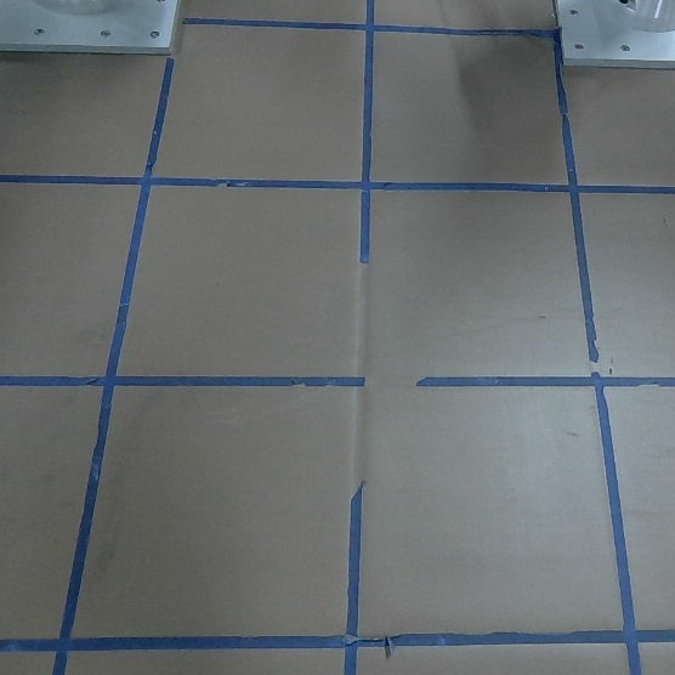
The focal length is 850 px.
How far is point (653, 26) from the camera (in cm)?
108.9
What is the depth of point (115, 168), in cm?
96.5
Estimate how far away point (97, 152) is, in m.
0.98
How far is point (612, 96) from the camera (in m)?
1.05
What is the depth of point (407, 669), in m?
0.72
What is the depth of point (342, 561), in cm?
76.9
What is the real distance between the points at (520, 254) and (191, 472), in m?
0.41
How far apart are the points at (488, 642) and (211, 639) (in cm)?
24.0
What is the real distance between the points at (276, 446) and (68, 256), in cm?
31.4
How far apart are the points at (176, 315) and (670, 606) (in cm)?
55.5
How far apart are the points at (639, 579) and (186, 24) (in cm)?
83.3
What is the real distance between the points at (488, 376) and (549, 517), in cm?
14.9
